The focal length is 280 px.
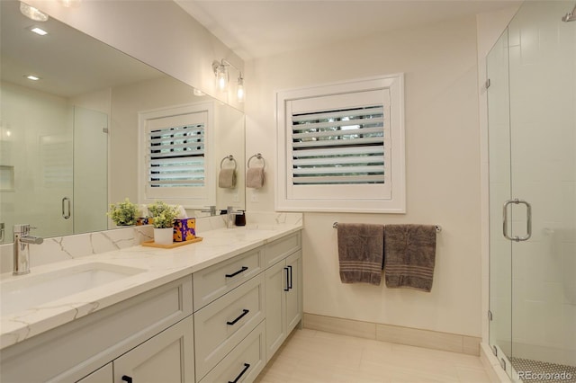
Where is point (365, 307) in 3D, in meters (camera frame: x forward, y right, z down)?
(2.32, 0.63, 0.94)

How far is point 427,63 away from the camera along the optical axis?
217 cm

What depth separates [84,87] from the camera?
1352 millimetres

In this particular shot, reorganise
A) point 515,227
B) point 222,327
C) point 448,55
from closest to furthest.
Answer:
point 222,327, point 515,227, point 448,55

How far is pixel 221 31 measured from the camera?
7.29ft

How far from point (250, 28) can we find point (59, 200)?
1.75 meters

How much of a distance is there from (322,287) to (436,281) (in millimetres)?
880

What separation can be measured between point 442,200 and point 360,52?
1346 mm

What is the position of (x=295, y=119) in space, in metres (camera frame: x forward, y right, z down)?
(2.52, 0.07, -0.64)

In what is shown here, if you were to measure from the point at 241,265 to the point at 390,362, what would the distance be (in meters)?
1.32

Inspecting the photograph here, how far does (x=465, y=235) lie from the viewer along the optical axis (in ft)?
6.82

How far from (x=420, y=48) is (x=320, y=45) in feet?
2.60

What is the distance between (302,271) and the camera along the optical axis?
2492 millimetres

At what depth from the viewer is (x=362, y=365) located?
196 cm

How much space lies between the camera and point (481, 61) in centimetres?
204

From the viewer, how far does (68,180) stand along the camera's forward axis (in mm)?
1271

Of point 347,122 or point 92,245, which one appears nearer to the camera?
point 92,245

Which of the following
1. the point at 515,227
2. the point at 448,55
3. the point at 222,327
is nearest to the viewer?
the point at 222,327

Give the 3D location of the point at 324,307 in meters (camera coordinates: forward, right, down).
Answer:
(2.44, 0.31, 1.00)

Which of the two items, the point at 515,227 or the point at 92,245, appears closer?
the point at 92,245

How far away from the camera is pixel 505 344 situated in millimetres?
1830

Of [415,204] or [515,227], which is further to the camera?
[415,204]

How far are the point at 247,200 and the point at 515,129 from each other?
6.80 feet
